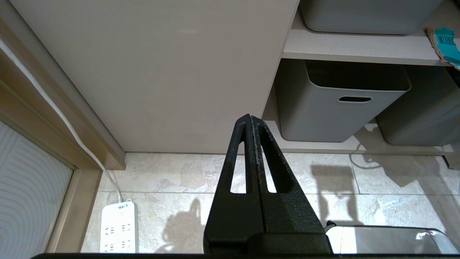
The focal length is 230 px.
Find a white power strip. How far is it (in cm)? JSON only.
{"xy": [119, 222], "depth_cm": 68.3}
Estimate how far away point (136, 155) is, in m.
0.811
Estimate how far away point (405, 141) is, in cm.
80.3
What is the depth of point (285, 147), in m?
0.828
